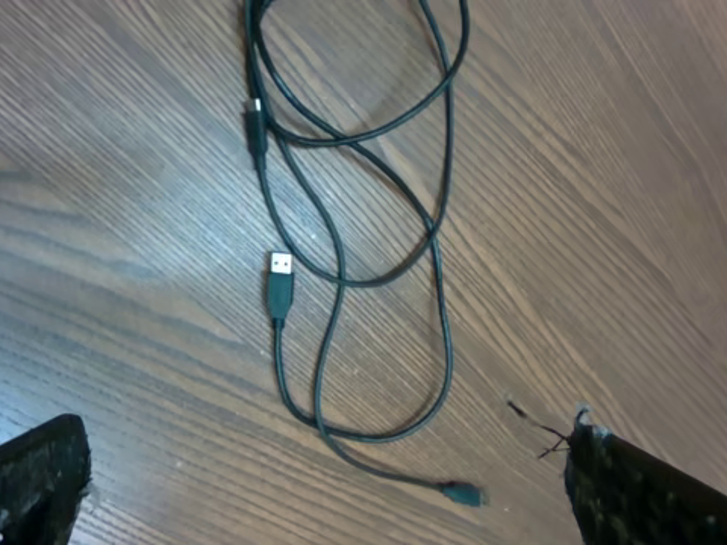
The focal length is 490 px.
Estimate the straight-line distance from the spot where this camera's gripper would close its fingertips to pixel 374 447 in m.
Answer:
0.27

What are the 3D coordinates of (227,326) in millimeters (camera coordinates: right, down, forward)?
(-83, 33, 297)

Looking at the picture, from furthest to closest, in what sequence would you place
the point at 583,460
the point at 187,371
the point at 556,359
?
the point at 556,359, the point at 187,371, the point at 583,460

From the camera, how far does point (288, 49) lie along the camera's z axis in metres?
0.30

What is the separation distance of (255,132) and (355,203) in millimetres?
79

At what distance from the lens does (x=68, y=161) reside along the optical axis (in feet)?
0.82

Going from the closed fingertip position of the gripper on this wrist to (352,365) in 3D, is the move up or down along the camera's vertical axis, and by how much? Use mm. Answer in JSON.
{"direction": "down", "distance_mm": 30}

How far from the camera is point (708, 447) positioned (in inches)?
21.07

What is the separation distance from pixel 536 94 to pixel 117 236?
31.7 cm

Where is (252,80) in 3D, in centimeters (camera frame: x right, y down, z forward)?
(-6.6, -11.4, 28.8)

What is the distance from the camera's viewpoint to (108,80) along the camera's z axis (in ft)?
0.84

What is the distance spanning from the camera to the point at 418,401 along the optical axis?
1.198ft

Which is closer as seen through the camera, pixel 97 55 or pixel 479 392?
pixel 97 55

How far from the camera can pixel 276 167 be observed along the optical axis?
0.986 ft

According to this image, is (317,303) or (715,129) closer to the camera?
(317,303)

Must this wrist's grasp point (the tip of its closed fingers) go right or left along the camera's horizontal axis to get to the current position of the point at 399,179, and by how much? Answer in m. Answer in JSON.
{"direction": "right", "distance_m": 0.029}

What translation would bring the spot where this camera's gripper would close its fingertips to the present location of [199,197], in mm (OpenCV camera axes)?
(-89, -77, 187)

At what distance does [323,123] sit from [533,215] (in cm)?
19.2

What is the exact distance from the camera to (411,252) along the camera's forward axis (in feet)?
1.15

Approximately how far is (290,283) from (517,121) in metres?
0.22

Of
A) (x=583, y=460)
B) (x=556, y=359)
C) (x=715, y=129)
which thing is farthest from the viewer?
(x=715, y=129)

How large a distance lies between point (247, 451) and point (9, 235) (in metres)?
0.19

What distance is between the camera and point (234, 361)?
0.987 feet

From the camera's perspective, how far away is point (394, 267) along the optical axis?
34.4cm

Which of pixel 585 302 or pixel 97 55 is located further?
pixel 585 302

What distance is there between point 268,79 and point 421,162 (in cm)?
11.7

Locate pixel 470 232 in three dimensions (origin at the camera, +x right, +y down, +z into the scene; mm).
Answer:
(78, -30, 370)
